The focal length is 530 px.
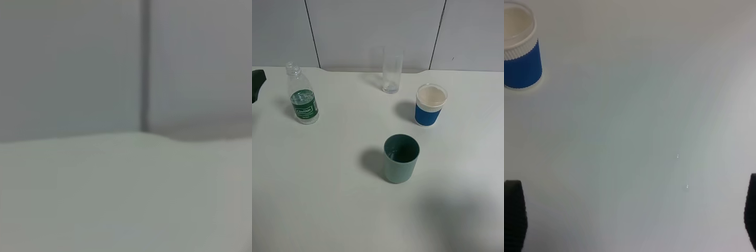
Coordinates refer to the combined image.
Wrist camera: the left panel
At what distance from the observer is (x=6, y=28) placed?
413 mm

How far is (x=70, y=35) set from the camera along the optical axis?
0.427 metres

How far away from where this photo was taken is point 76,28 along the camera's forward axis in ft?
1.395

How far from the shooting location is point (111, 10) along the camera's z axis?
424 millimetres

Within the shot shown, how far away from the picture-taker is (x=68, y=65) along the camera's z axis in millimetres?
440

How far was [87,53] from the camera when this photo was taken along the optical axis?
43.9 cm

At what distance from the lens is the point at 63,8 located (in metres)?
0.414
